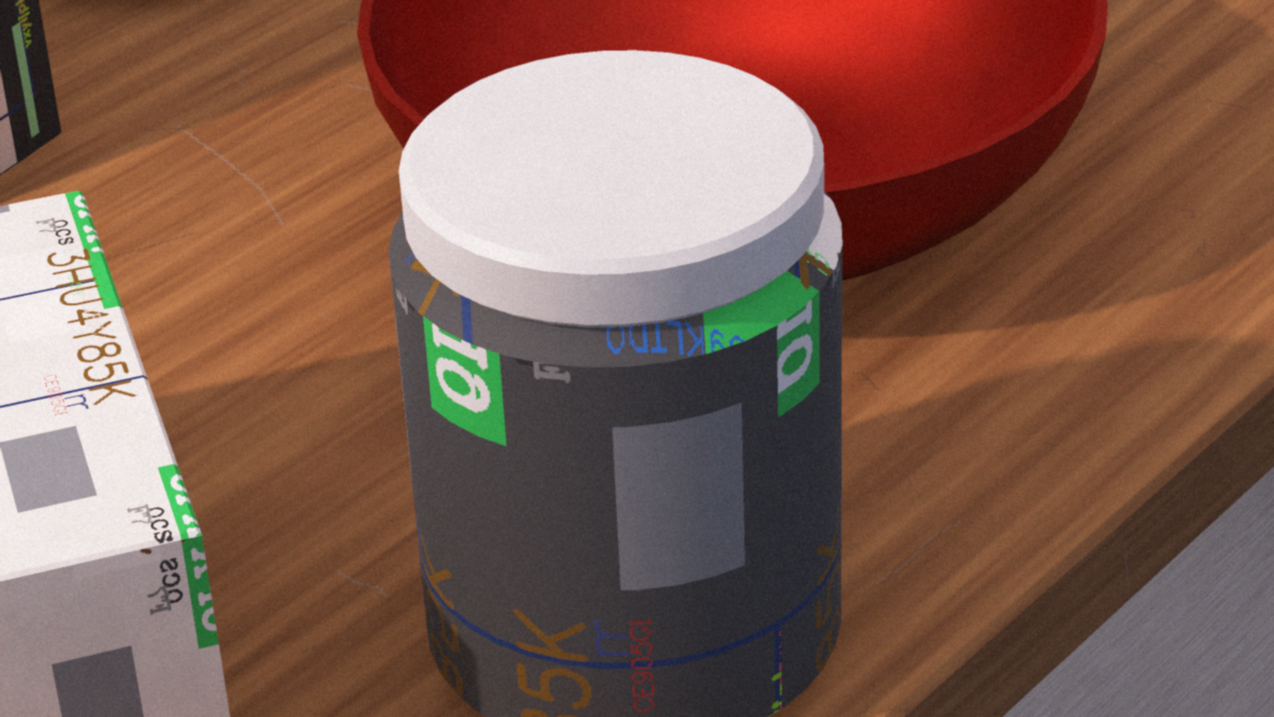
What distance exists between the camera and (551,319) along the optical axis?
53.8 centimetres

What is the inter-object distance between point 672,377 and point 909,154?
0.26 meters

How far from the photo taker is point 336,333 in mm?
731

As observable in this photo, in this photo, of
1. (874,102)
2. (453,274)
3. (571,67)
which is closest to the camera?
(453,274)

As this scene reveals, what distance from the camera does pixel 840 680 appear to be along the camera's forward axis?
2.025ft

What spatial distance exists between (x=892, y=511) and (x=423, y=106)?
18.2 centimetres

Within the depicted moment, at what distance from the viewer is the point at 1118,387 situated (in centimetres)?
69.9

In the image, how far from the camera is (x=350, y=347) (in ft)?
2.38

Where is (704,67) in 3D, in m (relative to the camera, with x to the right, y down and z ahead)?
(0.014, -0.058, 0.588)

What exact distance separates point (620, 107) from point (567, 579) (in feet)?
0.30

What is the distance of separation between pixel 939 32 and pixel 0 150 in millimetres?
256

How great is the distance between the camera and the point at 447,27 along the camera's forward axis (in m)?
0.79

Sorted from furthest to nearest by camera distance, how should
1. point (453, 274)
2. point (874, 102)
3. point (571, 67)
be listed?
point (874, 102) > point (571, 67) > point (453, 274)

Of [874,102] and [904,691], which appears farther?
[874,102]

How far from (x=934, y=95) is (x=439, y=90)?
0.437ft

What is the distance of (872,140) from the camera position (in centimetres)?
78.9

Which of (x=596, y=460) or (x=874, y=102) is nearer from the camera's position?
(x=596, y=460)

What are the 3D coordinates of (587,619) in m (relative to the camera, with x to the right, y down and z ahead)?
(-0.010, 0.051, 0.573)

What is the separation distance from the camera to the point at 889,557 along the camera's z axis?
0.65 meters

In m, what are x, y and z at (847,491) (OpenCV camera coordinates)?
(0.048, 0.030, 0.670)

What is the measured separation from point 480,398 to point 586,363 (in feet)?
0.08

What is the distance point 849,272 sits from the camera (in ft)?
2.30
